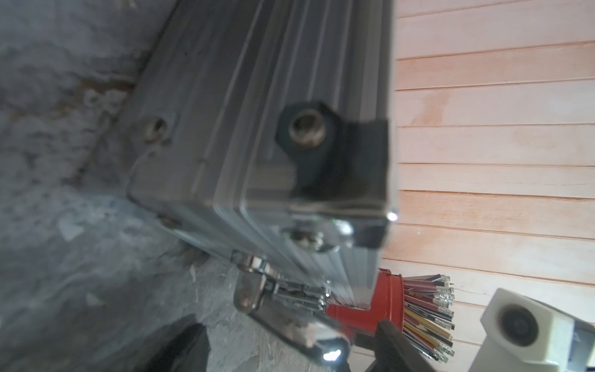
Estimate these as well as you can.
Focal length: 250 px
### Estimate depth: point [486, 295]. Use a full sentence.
Point [486, 295] is at a depth of 48.4 cm.

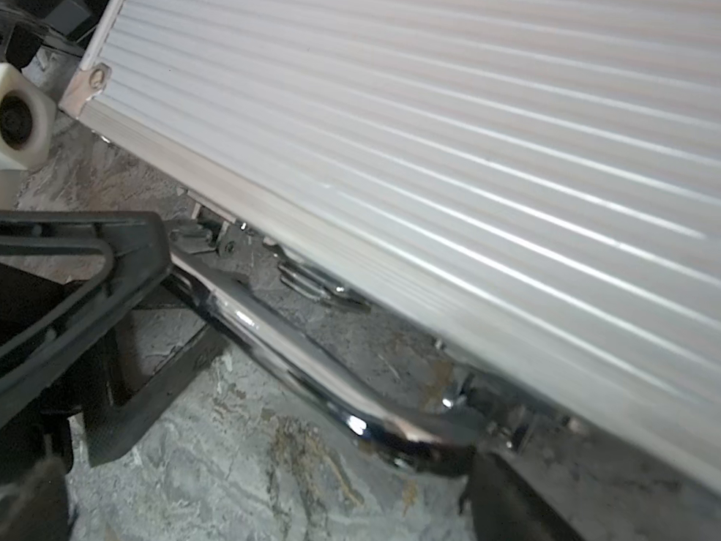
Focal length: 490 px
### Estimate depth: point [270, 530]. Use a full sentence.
Point [270, 530] is at a depth of 16.8 cm.

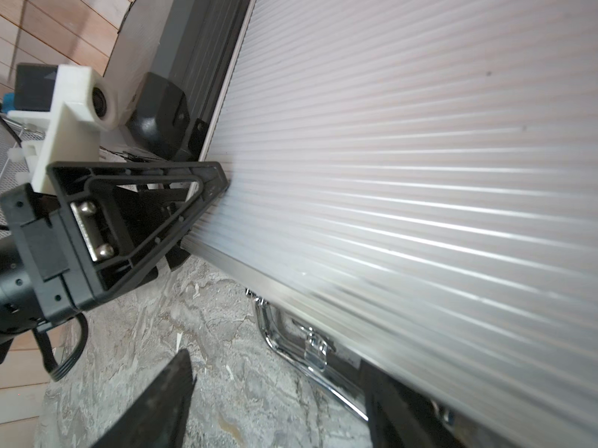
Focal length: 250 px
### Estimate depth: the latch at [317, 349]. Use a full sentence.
The latch at [317, 349] is at a depth of 15.3 cm.

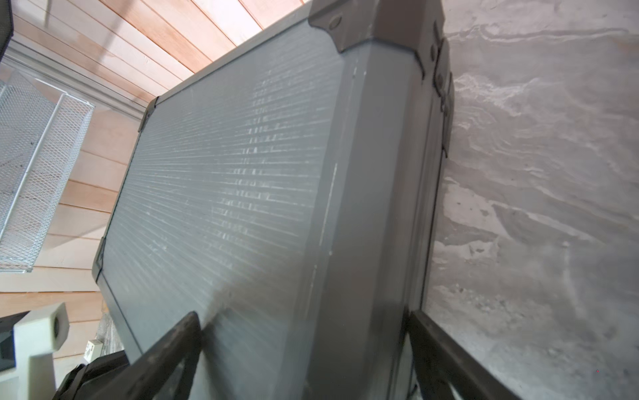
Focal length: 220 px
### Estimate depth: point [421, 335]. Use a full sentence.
Point [421, 335] is at a depth of 8.4 cm.

